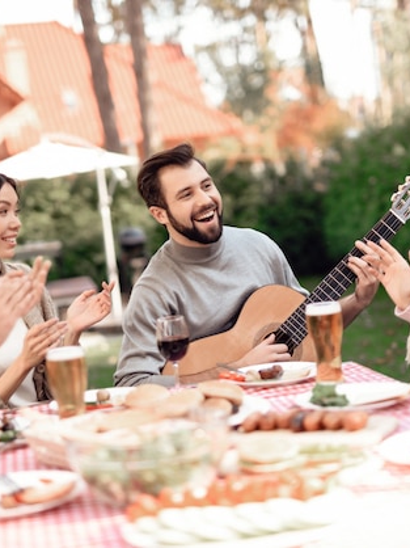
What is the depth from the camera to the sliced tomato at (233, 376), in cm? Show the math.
Opposite edges: (219, 373), (245, 379)
Real size across the line of sight ≈ 9.2 cm
Size in pixels = sqrt((245 - 219)^2 + (379 - 373)^2) = 27 px
Focal length ≈ 1040 px
Depth = focal length * real size / size in pixels = 1040 * 9.2 / 27 = 354.4 cm
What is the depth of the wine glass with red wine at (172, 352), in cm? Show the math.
Opposite edges: (176, 315), (176, 383)
Real size across the line of sight ≈ 21.7 cm
Size in pixels = 383 - 315 = 68 px
Depth = focal length * real size / size in pixels = 1040 * 21.7 / 68 = 331.9 cm
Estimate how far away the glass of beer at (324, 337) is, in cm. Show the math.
Opposite edges: (322, 302), (330, 383)
Real size across the line of sight ≈ 24.3 cm
Size in pixels = sqrt((330 - 322)^2 + (383 - 302)^2) = 81 px
Depth = focal length * real size / size in pixels = 1040 * 24.3 / 81 = 312.0 cm
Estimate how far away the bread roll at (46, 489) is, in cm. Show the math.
Opposite edges: (15, 495), (76, 485)
Real size across the line of sight ≈ 13.5 cm
Size in pixels = sqrt((76 - 15)^2 + (495 - 485)^2) = 62 px
Depth = focal length * real size / size in pixels = 1040 * 13.5 / 62 = 226.5 cm
